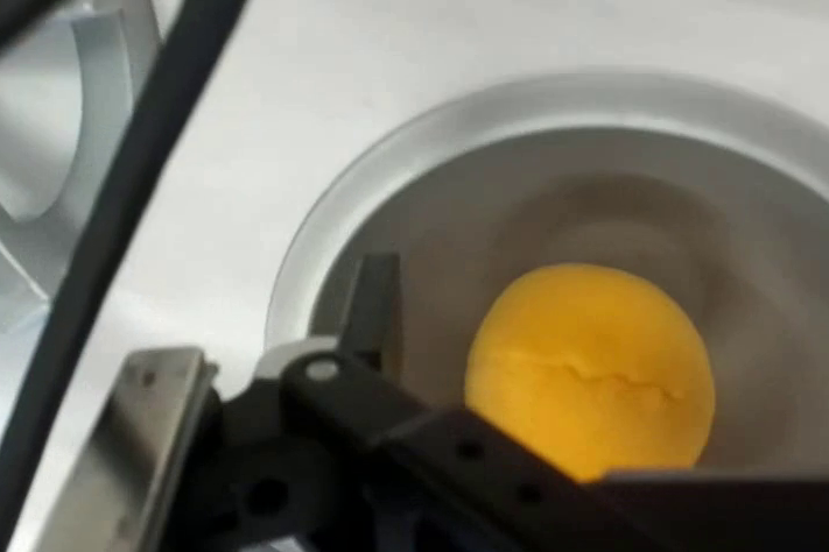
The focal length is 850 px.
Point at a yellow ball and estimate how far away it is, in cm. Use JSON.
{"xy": [587, 369], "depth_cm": 19.2}
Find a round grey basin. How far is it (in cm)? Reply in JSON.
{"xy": [623, 99], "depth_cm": 17.5}
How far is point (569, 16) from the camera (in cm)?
17.4
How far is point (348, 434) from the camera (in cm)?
10.2
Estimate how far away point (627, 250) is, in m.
0.20
